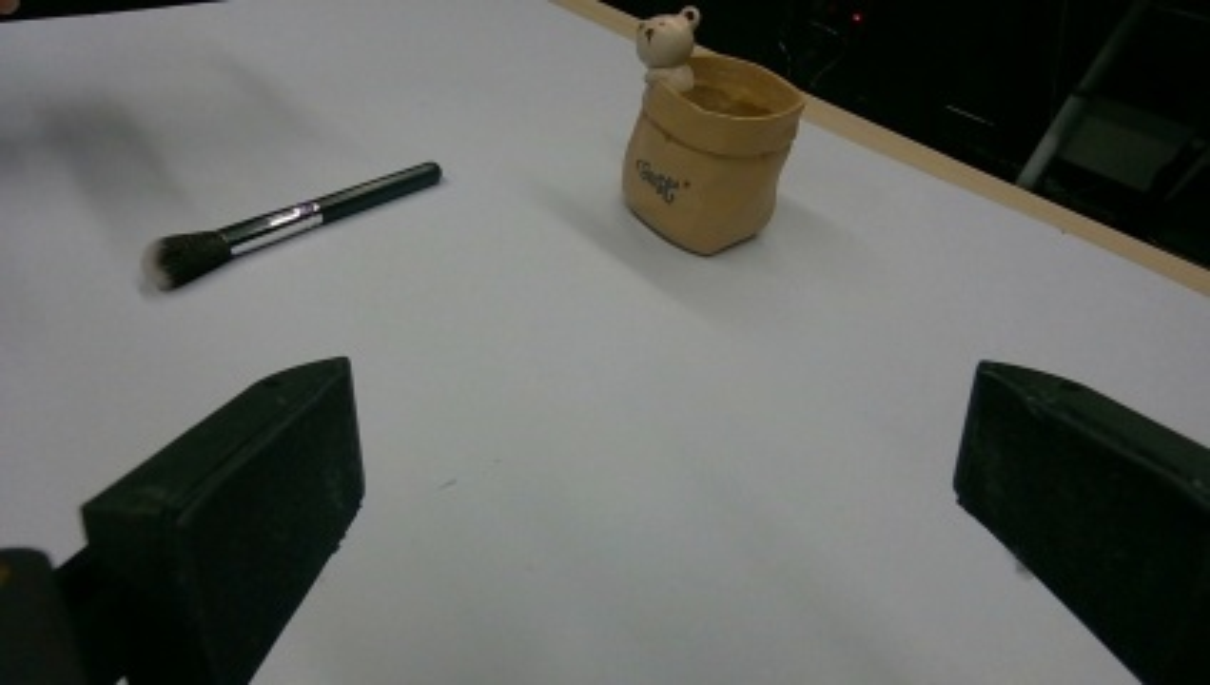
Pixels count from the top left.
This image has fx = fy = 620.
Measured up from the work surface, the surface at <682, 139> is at 59 mm.
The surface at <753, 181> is 44 mm above the work surface.
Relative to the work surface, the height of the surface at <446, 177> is 0 mm.
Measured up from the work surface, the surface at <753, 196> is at 35 mm.
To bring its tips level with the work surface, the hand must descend 105 mm.
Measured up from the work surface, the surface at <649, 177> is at 32 mm.
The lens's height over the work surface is 188 mm.
